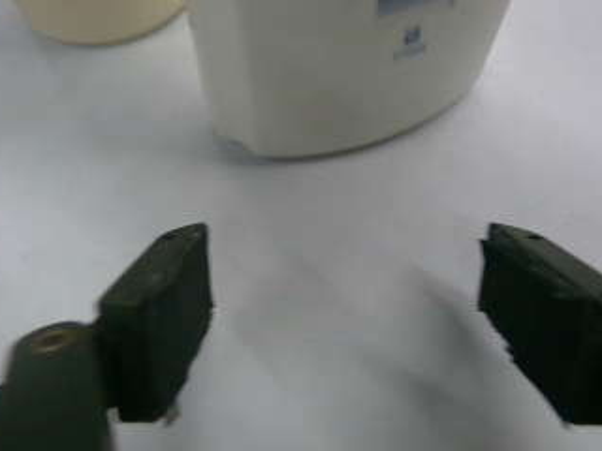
depth of the point at (x=104, y=164): 5.6 inches
the point at (x=388, y=427) or the point at (x=164, y=386) farther away: the point at (x=388, y=427)
distance from camera to the point at (x=2, y=190): 5.5 inches
sensor-to-point at (x=591, y=205) distance: 5.0 inches
the point at (x=320, y=130) ↔ the point at (x=104, y=164) distance: 3.0 inches
camera depth of the point at (x=189, y=245): 3.3 inches
the point at (x=320, y=130) depth (from camera): 5.0 inches
